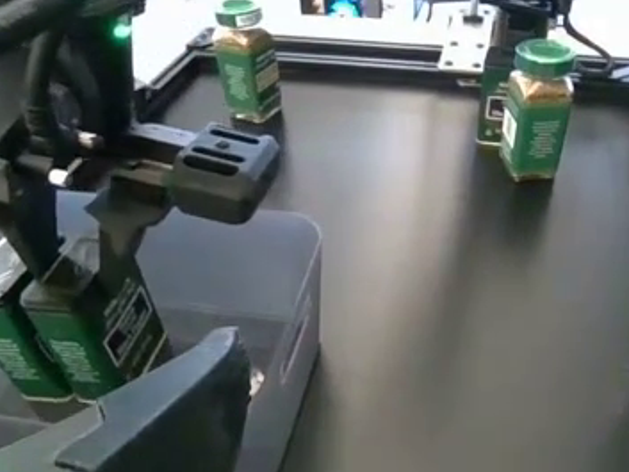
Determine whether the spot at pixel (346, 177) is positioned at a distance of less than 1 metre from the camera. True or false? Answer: true
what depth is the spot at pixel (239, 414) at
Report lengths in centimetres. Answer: 9.8 centimetres
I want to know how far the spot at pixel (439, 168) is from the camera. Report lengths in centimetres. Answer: 50.5 centimetres
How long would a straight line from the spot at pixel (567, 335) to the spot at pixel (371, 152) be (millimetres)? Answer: 256 millimetres
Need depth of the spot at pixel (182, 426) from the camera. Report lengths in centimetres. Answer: 7.9 centimetres
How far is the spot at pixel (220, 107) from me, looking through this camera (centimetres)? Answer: 62.5 centimetres
